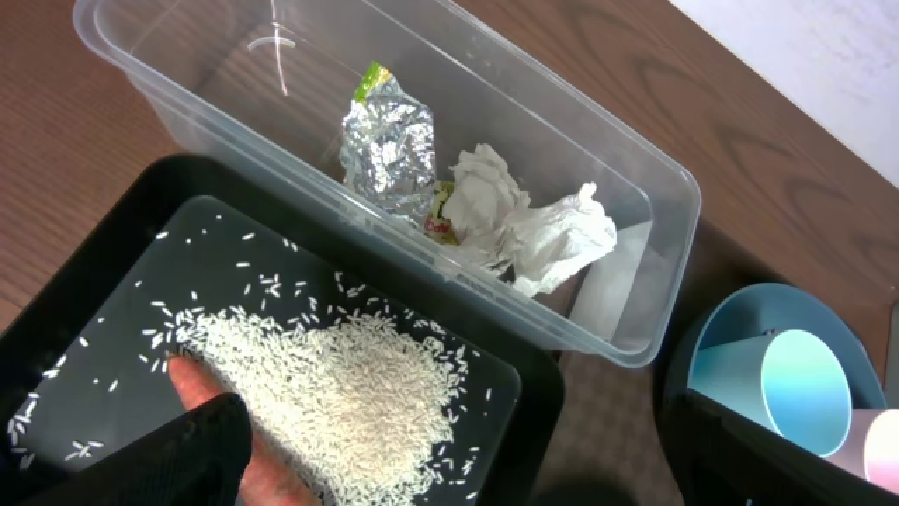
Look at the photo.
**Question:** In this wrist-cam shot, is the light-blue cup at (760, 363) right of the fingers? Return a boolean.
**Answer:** true

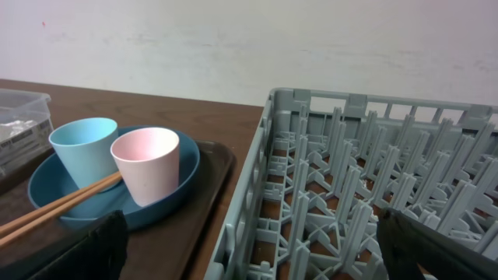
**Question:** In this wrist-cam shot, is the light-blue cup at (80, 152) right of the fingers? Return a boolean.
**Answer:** false

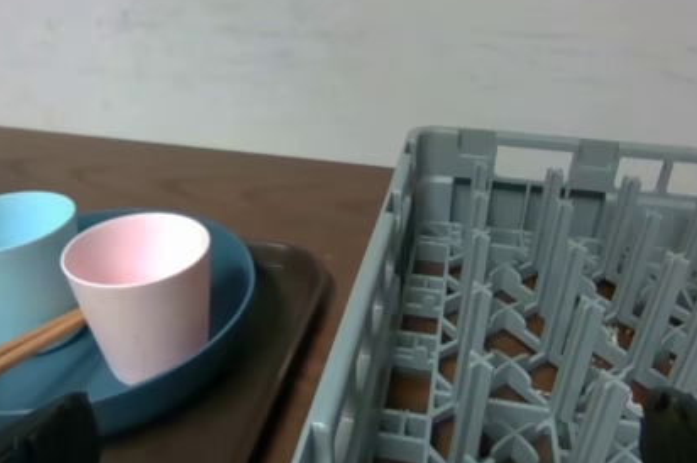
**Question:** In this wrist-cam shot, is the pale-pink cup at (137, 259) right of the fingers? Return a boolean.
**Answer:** false

